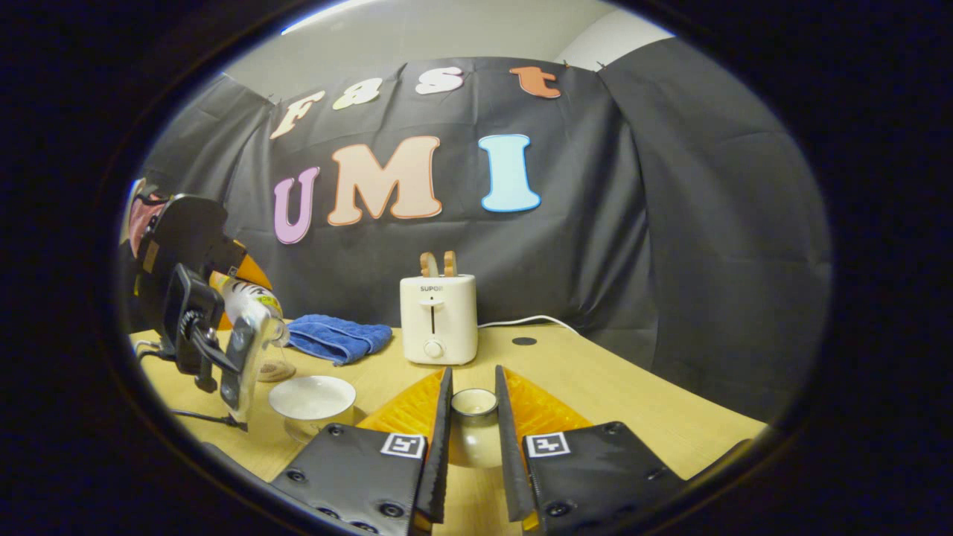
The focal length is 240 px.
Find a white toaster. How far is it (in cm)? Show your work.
Pixel: (438, 318)
Edges: (400, 322), (476, 319)
Span in pixels = sqrt((476 - 400)^2 + (322 - 319)^2) = 76 px
Physical span: about 14.4 cm
Depth = focal length * physical span / span in pixels = 240 * 14.4 / 76 = 45.5 cm
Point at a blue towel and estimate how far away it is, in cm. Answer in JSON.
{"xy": [336, 337], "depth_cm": 43.0}
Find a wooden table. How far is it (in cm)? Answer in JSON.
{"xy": [596, 388], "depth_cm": 29.1}
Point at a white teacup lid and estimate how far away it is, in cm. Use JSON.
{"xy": [475, 429], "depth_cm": 9.8}
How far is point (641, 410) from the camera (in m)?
0.200
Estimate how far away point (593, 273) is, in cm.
67.3
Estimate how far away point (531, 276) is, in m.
0.703
